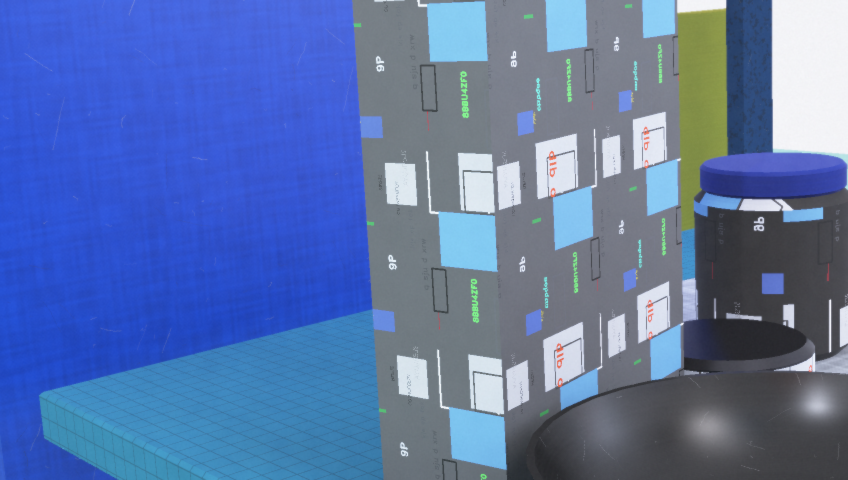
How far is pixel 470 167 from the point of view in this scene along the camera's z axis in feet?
1.587

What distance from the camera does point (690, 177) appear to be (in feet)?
9.889

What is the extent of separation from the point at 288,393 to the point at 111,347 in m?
0.159

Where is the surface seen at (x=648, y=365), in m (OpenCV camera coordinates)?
(0.101, 0.057, 0.589)

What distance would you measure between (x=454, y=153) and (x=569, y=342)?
99 millimetres

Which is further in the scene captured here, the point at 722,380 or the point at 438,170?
the point at 722,380

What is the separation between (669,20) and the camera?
58.1 cm

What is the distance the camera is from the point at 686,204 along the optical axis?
3.016 metres

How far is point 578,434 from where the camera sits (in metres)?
0.511

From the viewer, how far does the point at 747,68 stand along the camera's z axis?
2706mm

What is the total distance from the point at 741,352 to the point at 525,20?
0.736 feet

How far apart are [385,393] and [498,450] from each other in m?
0.057

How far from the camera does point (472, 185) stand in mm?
485

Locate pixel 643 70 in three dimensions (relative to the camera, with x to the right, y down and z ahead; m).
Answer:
(0.095, -0.073, 0.565)

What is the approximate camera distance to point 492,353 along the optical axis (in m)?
0.494

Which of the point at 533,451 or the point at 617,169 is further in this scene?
the point at 617,169

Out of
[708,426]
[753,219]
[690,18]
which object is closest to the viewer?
[708,426]

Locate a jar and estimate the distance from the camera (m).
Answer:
[775,243], 0.699 m
